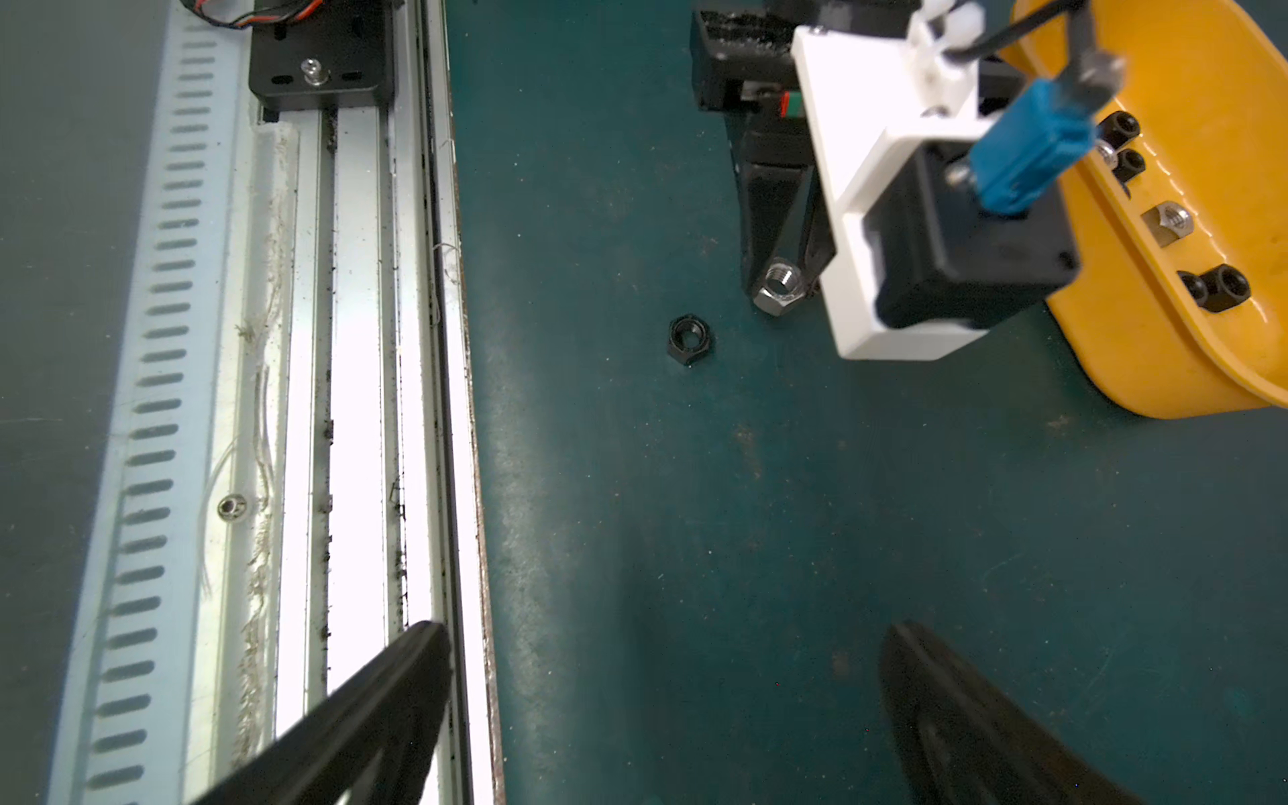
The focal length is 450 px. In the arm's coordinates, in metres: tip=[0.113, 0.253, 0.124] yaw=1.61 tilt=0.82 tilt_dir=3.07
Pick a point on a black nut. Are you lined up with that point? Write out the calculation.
Black nut: pixel (691, 333)
Spot straight below the gripper: (629, 607)
Gap right in the image: about 0.029 m
Gap up in the image: about 0.127 m
Image right, in the arm's axes = (cos(yaw), sin(yaw)) = (cos(1.61), sin(1.61)) = (-0.039, 0.999)
Image up, in the arm's axes = (-sin(yaw), cos(yaw)) = (-0.999, -0.039)
Move = gap right * image right + gap up * image up = 0.029 * (-0.039, 0.999) + 0.127 * (-0.999, -0.039) = (-0.128, 0.024) m
Target = tip + move = (0.113, 0.253) + (-0.128, 0.024) = (-0.015, 0.277) m
Length of the move = sqrt((-0.128)^2 + 0.024^2) = 0.130 m
Lined up (within 0.02 m)? 0.130 >= 0.02, so no
